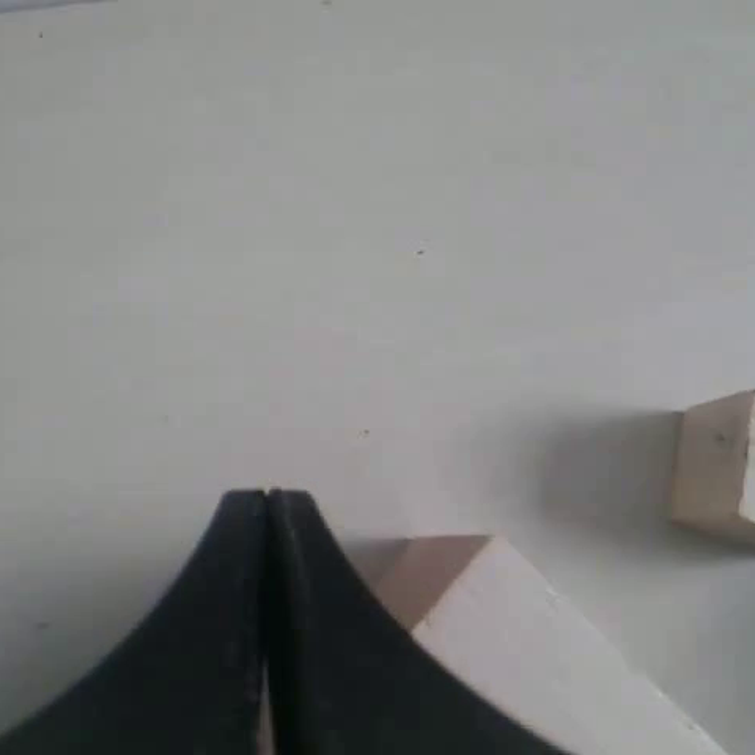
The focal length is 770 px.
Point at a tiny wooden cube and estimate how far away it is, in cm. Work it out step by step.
Pixel: (721, 496)
Edges: (721, 398), (721, 537)
Size in the image = 537 - 398 = 139 px
Physical size ≈ 4.3 cm
Distance from the camera = focal length · physical size / size in the image = 770 · 4.3 / 139 = 23.8 cm
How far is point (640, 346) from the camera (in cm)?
27.1
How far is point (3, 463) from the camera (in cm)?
24.9
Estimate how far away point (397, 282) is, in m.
0.273
